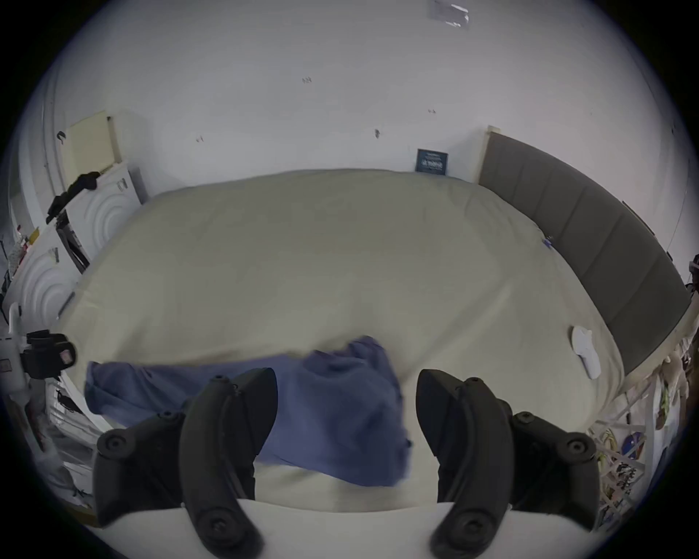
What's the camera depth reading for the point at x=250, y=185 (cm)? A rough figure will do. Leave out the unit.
80
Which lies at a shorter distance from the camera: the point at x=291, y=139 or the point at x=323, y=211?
point at x=323, y=211
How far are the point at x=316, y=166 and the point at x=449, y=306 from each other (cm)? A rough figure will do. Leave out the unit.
96
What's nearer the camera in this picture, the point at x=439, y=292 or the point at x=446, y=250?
point at x=439, y=292
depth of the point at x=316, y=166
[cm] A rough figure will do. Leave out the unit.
97
